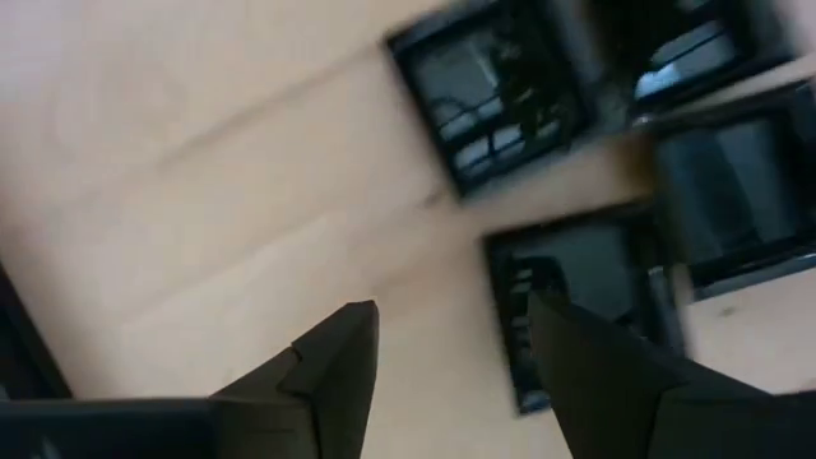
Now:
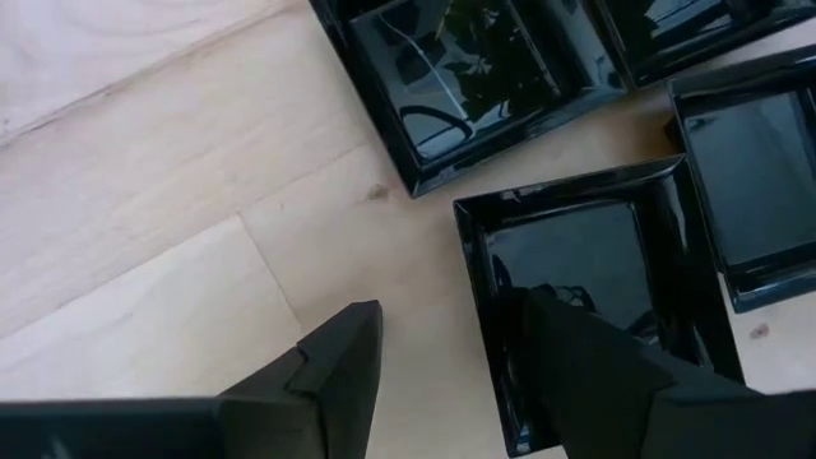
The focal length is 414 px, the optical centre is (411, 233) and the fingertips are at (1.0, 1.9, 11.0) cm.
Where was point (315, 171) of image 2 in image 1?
[386, 182]
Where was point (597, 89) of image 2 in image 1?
[599, 129]
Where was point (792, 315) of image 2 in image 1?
[755, 300]
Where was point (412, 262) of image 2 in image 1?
[454, 254]
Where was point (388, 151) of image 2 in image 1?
[444, 165]
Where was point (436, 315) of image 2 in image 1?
[459, 306]
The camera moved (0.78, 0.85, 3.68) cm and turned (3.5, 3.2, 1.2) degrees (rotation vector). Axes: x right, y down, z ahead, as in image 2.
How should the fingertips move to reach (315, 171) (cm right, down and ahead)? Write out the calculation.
Match in image 1: (386, 182)
Lens distortion: small
Corrected for the turn = (386, 182) rotated by (-3.5, -3.2, -1.2) degrees = (362, 208)
Parallax in x = 362 - 315 = 47 px
Pixels from centre = 362 - 411 = -49 px
Depth = (focal length * move right - pixels from centre * move ahead) / parallax = (414 * 0.78 - (-49) * 3.68) / 47 = (322.92 - (-180.32)) / 47 = 503.24 / 47 = 10.7 cm
Right of the camera = (x - centre x) * depth / focal length = (315 - 411) * 10.7 / 414 = -2.5 cm
Down from the camera = (y - centre y) * depth / focal length = (171 - 233) * 10.7 / 414 = -1.6 cm
Offset = (right, down, depth) - fingertips = (-2.5, -1.6, 10.7) - (1.0, 1.9, 11.0) = (-3.5, -3.5, -0.3) cm
Between the fingers? no
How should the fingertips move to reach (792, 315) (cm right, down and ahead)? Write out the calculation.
Match in image 1: (755, 300)
Lens distortion: small
Corrected for the turn = (755, 300) rotated by (-3.5, -3.2, -1.2) degrees = (723, 316)
Parallax in x = 723 - 792 = -69 px
Pixels from centre = 723 - 411 = 312 px
Depth = (focal length * move right - pixels from centre * move ahead) / parallax = (414 * 0.78 - 312 * 3.68) / (-69) = (322.92 - 1148.16) / (-69) = -825.24 / (-69) = 12.0 cm
Right of the camera: about 11.2 cm
Down from the camera: about 2.4 cm
Offset = (right, down, depth) - fingertips = (11.2, 2.4, 12.0) - (1.0, 1.9, 11.0) = (10.2, 0.5, 1.0) cm
Between the fingers? no
